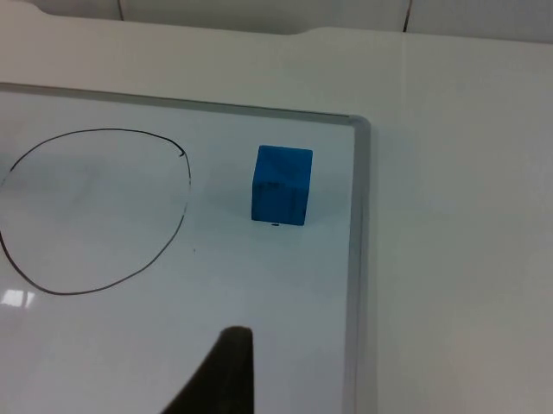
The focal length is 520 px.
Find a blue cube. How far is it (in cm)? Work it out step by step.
Pixel: (282, 185)
Edges: (276, 224), (285, 147)
Apparent size = √((285 − 276)² + (224 − 147)²) = 78 px
Real size ≈ 7.1 cm
Distance from the camera = focal length × real size ÷ apparent size = 520 × 7.1 ÷ 78 = 47.3 cm
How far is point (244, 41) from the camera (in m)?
0.685
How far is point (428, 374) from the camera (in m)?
0.393
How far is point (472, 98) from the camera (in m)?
0.614
